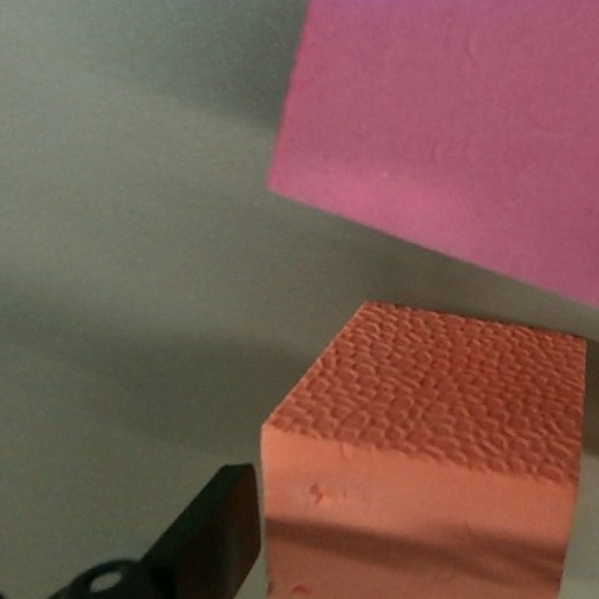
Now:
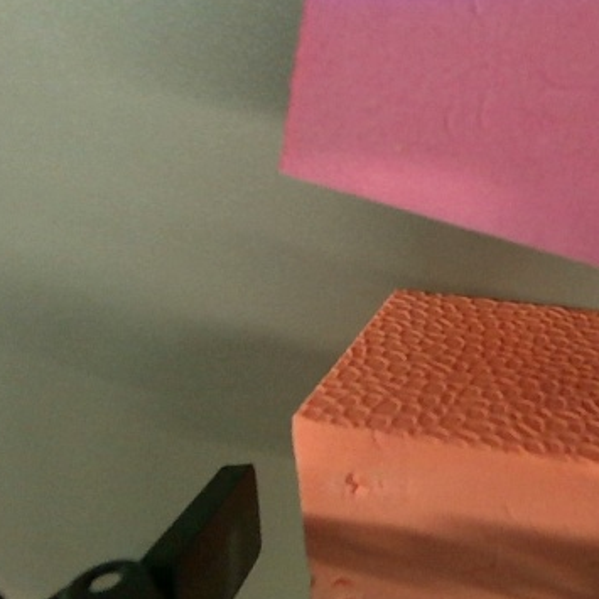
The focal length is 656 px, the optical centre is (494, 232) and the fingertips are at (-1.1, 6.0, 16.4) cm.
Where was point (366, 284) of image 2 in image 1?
[337, 294]
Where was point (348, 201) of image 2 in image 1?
[327, 216]
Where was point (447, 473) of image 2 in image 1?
[412, 487]
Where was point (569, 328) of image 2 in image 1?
[534, 348]
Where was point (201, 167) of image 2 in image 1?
[177, 169]
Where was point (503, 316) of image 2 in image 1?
[470, 333]
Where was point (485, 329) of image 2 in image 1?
[452, 346]
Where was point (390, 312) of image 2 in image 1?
[360, 324]
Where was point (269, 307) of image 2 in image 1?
[237, 312]
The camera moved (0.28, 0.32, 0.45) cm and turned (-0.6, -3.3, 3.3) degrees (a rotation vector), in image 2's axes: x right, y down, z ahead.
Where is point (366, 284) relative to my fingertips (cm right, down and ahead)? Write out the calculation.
Same point in image 1: (337, 294)
Lens distortion: small
With the camera's turn undone = (337, 294) rotated by (0.6, 3.3, -3.3) degrees = (380, 294)
Parallax in x = 380 − 366 = 14 px
Pixels from centre = 380 − 494 = -114 px
Depth = (focal length × move right − pixels from centre × move ahead) / parallax = (656 × 0.28 − (-114) × 0.45) / 14 = (183.68 − (-51.3)) / 14 = 234.98 / 14 = 16.8 cm
Right of the camera = (x − centre x) × depth / focal length = (366 − 494) × 16.8 / 656 = -3.3 cm
Down from the camera = (y − centre y) × depth / focal length = (284 − 232) × 16.8 / 656 = 1.3 cm
From the fingertips = (right, down, depth) − fingertips = (-3.3, 1.3, 16.8) − (-1.1, 6.0, 16.4) = (-2.2, -4.7, 0.4) cm
Between the fingers? no
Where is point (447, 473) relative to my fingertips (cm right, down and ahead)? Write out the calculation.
Same point in image 1: (412, 487)
Lens distortion: small
With the camera's turn undone = (412, 487) rotated by (0.6, 3.3, -3.3) degrees = (465, 481)
Parallax in x = 465 − 447 = 18 px
Pixels from centre = 465 − 494 = -29 px
Depth = (focal length × move right − pixels from centre × move ahead) / parallax = (656 × 0.28 − (-29) × 0.45) / 18 = (183.68 − (-13.05)) / 18 = 196.73 / 18 = 10.9 cm
Right of the camera = (x − centre x) × depth / focal length = (447 − 494) × 10.9 / 656 = -0.8 cm
Down from the camera = (y − centre y) × depth / focal length = (473 − 232) × 10.9 / 656 = 4.0 cm
From the fingertips = (right, down, depth) − fingertips = (-0.8, 4.0, 10.9) − (-1.1, 6.0, 16.4) = (0.3, -2.0, -5.5) cm
Between the fingers? no
